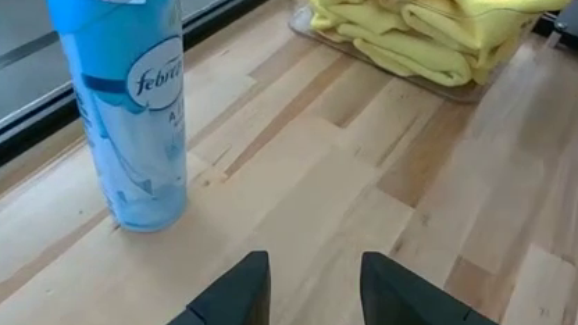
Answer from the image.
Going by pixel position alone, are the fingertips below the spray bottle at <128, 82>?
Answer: Yes.
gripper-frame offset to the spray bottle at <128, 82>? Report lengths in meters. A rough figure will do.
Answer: Left by 0.08 meters, then up by 0.03 meters, then forward by 0.13 meters.
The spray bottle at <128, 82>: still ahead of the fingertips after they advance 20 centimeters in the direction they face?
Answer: No.
